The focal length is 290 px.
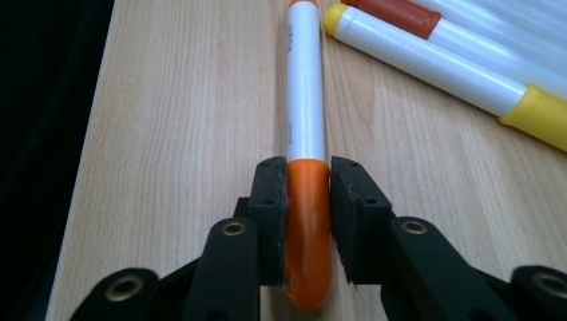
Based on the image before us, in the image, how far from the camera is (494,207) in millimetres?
112

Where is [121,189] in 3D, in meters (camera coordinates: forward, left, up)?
(0.115, 0.064, -0.011)

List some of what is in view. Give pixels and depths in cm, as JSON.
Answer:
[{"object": "yellow-capped marker", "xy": [441, 66], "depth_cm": 12.2}, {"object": "orange marker", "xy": [305, 126], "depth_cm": 9.6}]

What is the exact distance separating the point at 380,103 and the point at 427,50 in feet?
0.096

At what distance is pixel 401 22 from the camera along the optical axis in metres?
0.132

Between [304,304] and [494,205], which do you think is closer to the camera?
[304,304]

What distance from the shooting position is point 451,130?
4.92 inches

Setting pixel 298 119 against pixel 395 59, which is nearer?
pixel 298 119

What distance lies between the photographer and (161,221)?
0.361 feet

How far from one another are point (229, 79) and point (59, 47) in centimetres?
10.5

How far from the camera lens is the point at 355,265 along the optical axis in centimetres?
7.2

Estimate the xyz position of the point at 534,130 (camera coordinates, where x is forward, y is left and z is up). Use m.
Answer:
(0.117, -0.102, 0.012)

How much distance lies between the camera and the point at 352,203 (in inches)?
2.82

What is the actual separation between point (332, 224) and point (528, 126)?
0.096 m

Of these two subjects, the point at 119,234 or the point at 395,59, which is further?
the point at 395,59

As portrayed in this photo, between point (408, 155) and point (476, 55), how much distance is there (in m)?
0.055

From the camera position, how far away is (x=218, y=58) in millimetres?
140

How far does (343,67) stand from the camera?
138 millimetres
